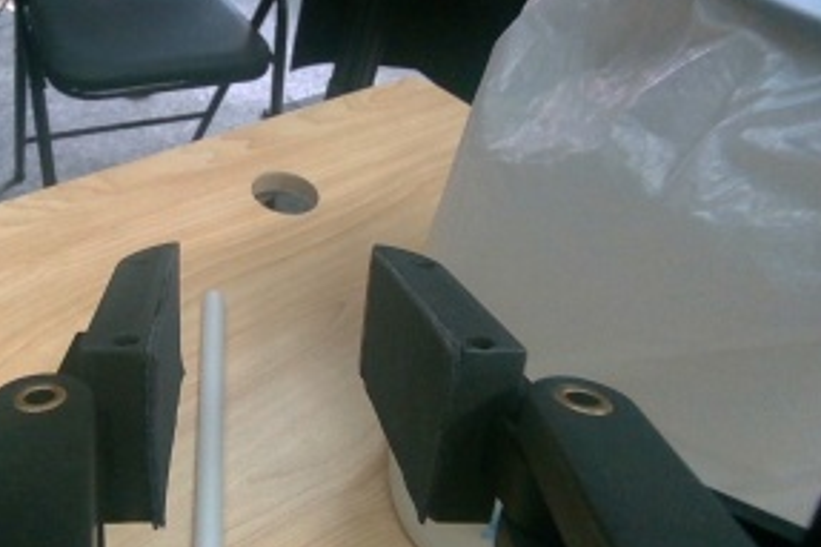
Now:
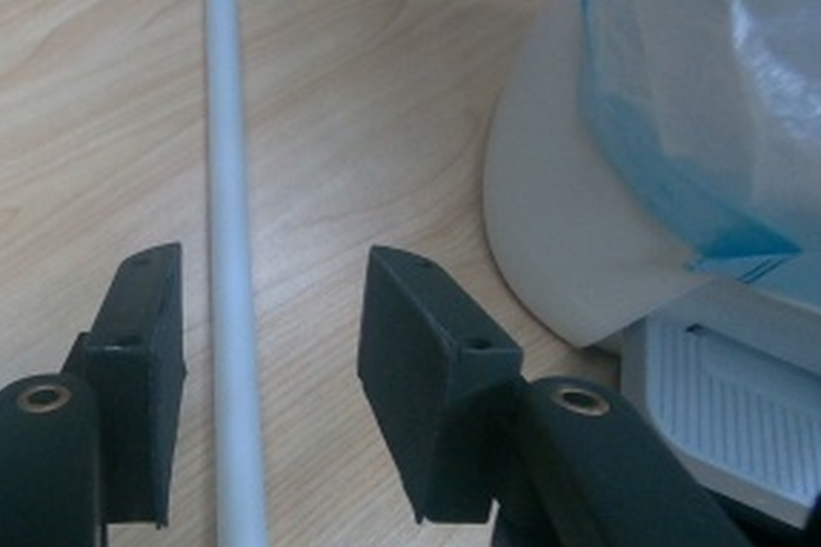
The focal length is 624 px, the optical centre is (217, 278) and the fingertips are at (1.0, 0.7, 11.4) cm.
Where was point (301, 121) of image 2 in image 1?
[266, 398]
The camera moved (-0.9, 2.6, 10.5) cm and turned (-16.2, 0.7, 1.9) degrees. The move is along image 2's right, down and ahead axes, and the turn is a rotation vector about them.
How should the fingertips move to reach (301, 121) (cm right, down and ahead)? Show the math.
In image 1: (266, 398)
Lens distortion: small
Corrected for the turn = (266, 398) rotated by (16.2, -0.7, -1.9) degrees = (259, 218)
Disparity in y = 218 - 121 = 97 px
Pixels from centre = 218 - 278 = -60 px
Depth = (focal length * move down - pixels from centre * move ahead) / disparity = (624 * 2.6 - (-60) * 10.5) / 97 = (1622.4 - (-630)) / 97 = 2252.4 / 97 = 23.2 cm
Right of the camera = (x - centre x) * depth / focal length = (301 - 217) * 23.2 / 624 = 3.1 cm
Down from the camera = (y - centre y) * depth / focal length = (121 - 278) * 23.2 / 624 = -5.8 cm
From the fingertips = (right, down, depth) - fingertips = (3.1, -5.8, 23.2) - (1.0, 0.7, 11.4) = (2.1, -6.5, 11.8) cm
Would the fingertips close on that exact spot? no
